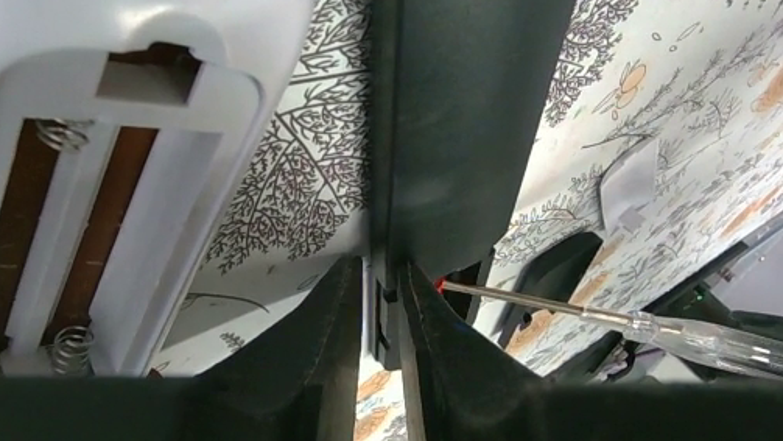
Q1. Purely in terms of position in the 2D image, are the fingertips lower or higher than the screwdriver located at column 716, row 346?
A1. higher

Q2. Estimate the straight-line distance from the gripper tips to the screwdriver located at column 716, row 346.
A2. 4.2 inches

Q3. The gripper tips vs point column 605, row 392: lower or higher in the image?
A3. higher

